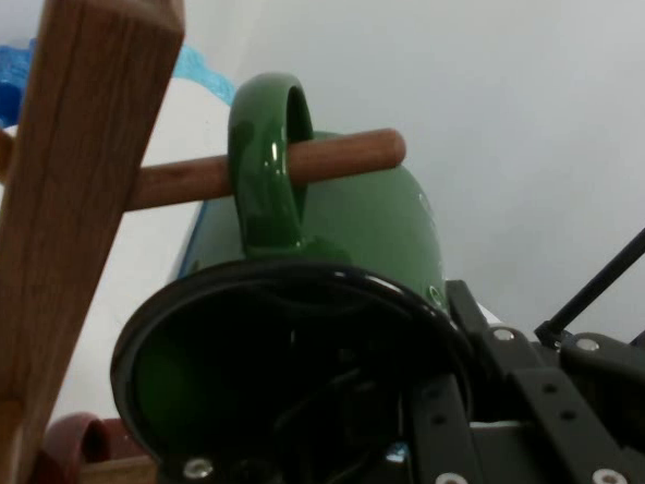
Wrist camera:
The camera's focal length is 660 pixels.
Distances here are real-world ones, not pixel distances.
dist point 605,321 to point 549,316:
8.6 centimetres
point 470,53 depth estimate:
94.0 centimetres
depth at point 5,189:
12.8 centimetres
